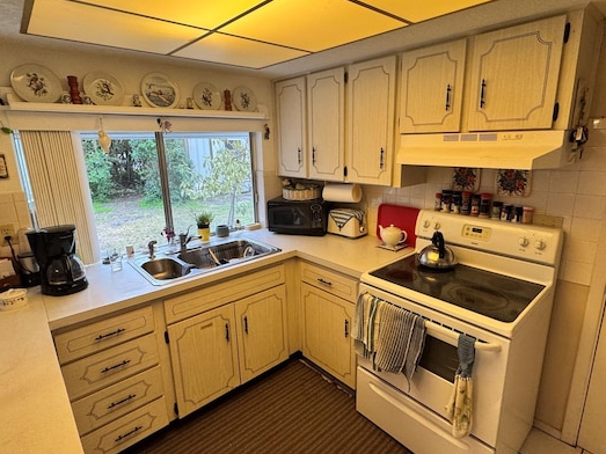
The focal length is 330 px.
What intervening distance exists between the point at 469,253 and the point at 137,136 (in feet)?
7.30

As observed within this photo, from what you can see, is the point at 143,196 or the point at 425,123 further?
the point at 143,196

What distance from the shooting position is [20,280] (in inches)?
69.9

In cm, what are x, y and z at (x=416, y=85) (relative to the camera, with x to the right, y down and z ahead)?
(62, -78, 177)

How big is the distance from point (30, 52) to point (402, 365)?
246 cm

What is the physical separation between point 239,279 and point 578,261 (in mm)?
1813

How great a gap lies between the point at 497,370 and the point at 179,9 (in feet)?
6.08

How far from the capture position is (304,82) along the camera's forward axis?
2381 millimetres

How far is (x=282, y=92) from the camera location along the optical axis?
259 cm

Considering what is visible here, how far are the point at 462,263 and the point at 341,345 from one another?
90 centimetres

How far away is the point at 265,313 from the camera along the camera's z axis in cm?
222

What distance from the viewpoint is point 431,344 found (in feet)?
4.98

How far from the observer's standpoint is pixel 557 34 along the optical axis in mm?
1275

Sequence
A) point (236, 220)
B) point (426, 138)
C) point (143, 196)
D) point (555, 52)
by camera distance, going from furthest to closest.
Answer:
point (236, 220) > point (143, 196) > point (426, 138) > point (555, 52)

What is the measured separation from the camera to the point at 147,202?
7.74ft

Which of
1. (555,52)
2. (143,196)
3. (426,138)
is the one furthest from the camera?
(143,196)

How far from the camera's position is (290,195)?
2659mm

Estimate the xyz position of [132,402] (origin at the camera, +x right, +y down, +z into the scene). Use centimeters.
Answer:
(-88, 91, 176)

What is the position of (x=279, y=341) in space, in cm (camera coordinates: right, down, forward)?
(-16, 80, 236)

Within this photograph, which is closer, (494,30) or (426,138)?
(494,30)

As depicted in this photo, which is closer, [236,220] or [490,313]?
[490,313]

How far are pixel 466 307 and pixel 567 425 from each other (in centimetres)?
106

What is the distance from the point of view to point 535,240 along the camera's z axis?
160cm
